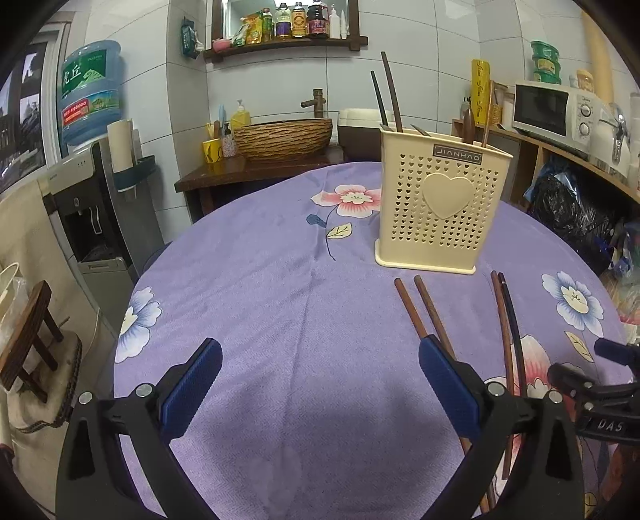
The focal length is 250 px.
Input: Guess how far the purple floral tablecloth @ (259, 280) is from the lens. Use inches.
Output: 10.5 inches
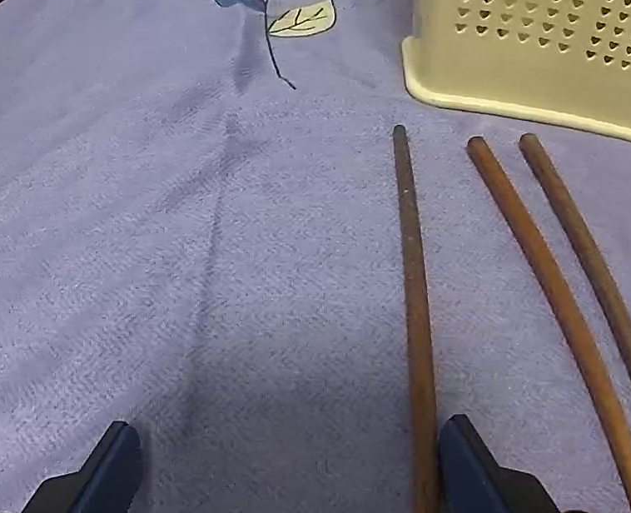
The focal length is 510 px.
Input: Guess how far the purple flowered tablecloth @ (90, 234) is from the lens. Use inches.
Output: 6.2 inches
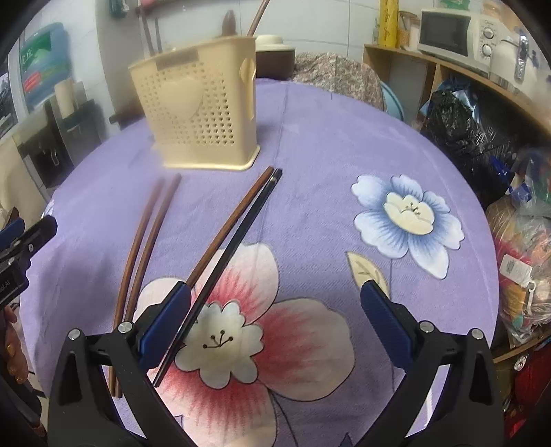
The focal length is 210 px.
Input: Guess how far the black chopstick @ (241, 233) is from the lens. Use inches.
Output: 7.1 inches
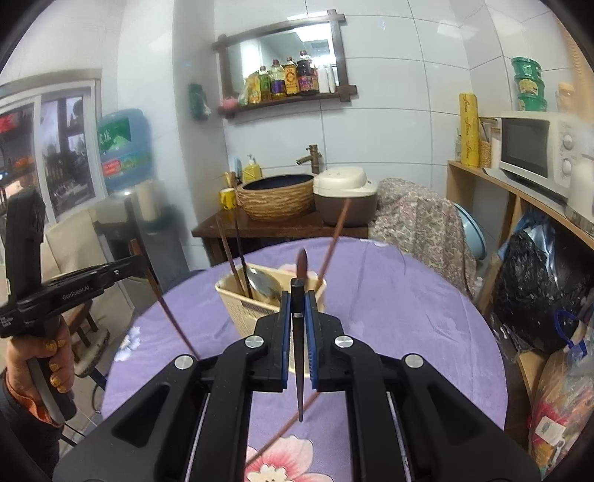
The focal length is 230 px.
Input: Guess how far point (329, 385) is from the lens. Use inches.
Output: 2.5 inches
